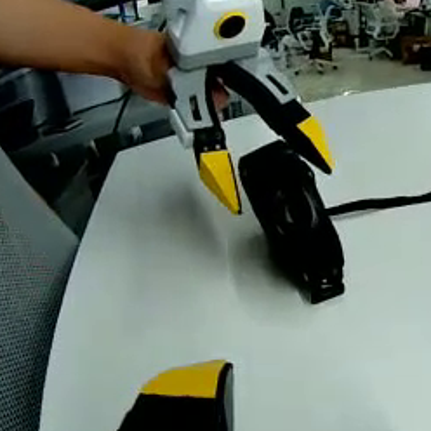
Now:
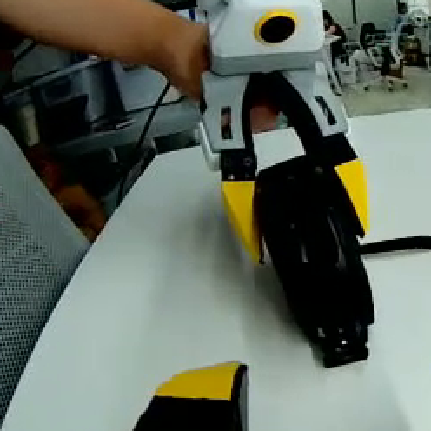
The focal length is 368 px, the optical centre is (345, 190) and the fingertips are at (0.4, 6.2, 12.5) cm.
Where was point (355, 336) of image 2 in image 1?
[333, 277]
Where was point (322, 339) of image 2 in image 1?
[307, 282]
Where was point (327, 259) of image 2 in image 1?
[303, 219]
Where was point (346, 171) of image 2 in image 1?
[309, 128]
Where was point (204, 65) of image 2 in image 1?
[167, 63]
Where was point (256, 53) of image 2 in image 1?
[215, 48]
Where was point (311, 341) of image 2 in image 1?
[298, 286]
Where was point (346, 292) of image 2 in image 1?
[321, 244]
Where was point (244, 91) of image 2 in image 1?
[204, 80]
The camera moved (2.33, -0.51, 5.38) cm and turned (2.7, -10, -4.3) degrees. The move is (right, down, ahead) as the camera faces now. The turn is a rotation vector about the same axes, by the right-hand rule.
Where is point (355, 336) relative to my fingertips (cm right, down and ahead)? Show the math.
Same point in image 1: (333, 277)
Lens distortion: too large to triangulate
Estimated depth ≈ 17.6 cm
Right of the camera ≈ 0.5 cm
Down from the camera ≈ 7.4 cm
Offset = (right, down, depth) − fingertips = (0.5, 7.4, 17.6) − (0.4, 6.2, 12.5) = (0.1, 1.2, 5.1) cm
Is that point where the fingertips would close? no
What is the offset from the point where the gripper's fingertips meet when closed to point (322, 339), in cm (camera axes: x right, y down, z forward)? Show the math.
Same point in image 1: (307, 282)
Lens distortion: significant, but it mostly cancels in the depth
Corrected for the turn = (307, 282) rotated by (-2.7, 10, 4.3) degrees = (364, 300)
Shift in x = 364 − 322 = 42 px
Pixels from centre = 364 − 345 = 19 px
Depth = (focal length × move right − pixels from centre × move ahead) / shift = (368 × 2.33 − 19 × 5.38) / 42 = (857.44 − 102.22) / 42 = 755.22 / 42 = 18.0 cm
Right of the camera ≈ -1.2 cm
Down from the camera ≈ 7.8 cm
Offset = (right, down, depth) − fingertips = (-1.2, 7.8, 18.0) − (0.4, 6.2, 12.5) = (-1.6, 1.6, 5.5) cm
Is that point where the fingertips would close? no
